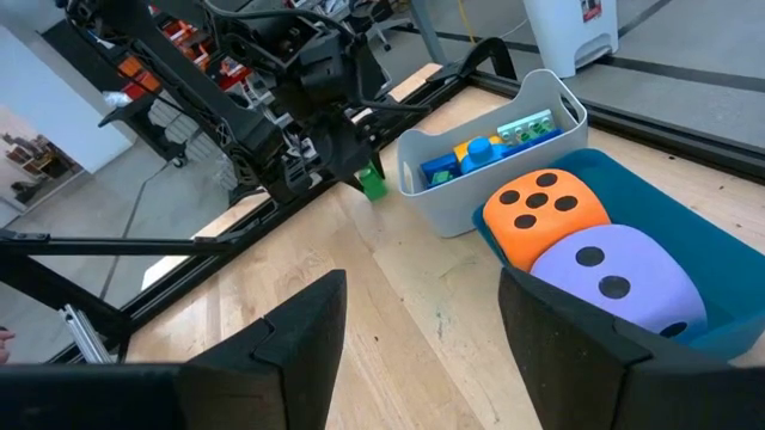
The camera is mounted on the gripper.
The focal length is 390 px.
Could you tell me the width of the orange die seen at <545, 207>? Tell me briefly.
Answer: Roughly 7.9cm.
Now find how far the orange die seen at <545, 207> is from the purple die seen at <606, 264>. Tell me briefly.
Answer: Just about 6.8cm.
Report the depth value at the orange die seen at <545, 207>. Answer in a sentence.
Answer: It's roughly 29.9cm from the lens.
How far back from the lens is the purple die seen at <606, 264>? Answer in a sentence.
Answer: It's 24.5cm away.
